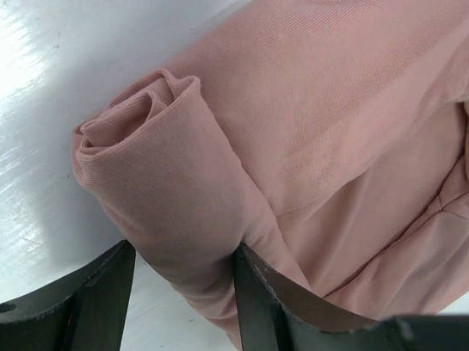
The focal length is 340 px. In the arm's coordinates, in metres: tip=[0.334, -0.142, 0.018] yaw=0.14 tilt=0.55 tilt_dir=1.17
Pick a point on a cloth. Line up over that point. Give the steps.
Cloth: at (305, 135)
Where the gripper would land: (182, 248)
Gap right in the picture ≈ 0.054 m
Gap up in the picture ≈ 0.047 m
Picture right, in the arm's axes = (cos(yaw), sin(yaw)) = (cos(0.14), sin(0.14)) = (0.990, 0.140)
Picture up, in the arm's axes = (-sin(yaw), cos(yaw)) = (-0.140, 0.990)
Move = gap right × picture right + gap up × picture up = 0.054 × (0.990, 0.140) + 0.047 × (-0.140, 0.990) = (0.047, 0.054) m
New position = tip + move = (0.334, -0.142) + (0.047, 0.054) = (0.381, -0.088) m
Length of the move = √(0.047² + 0.054²) = 0.072 m
Lined up already (within 0.02 m)? 0.072 ≥ 0.02, so no
